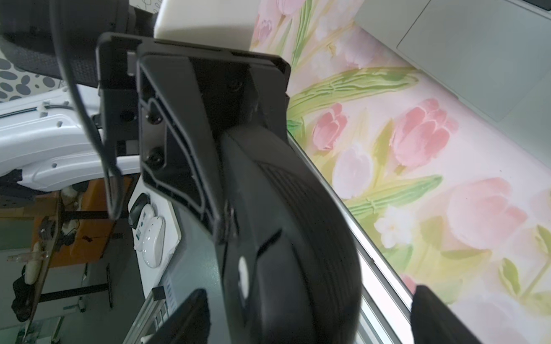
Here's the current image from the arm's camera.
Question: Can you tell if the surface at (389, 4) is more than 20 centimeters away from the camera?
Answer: Yes

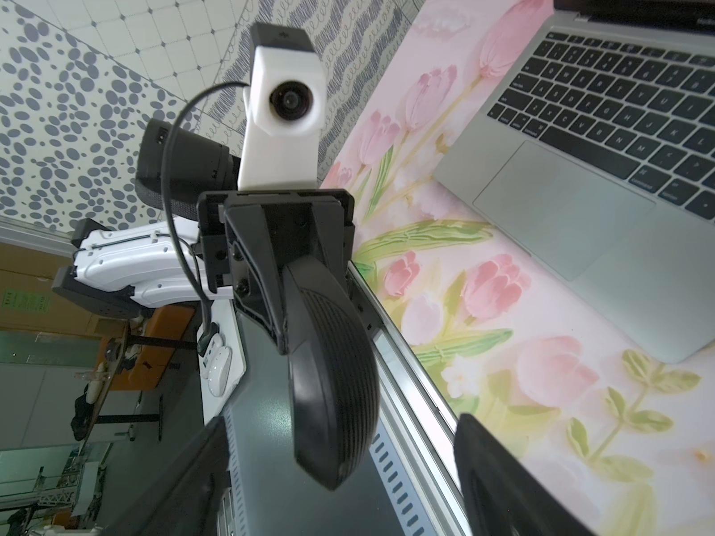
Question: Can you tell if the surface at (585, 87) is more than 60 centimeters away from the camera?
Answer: No

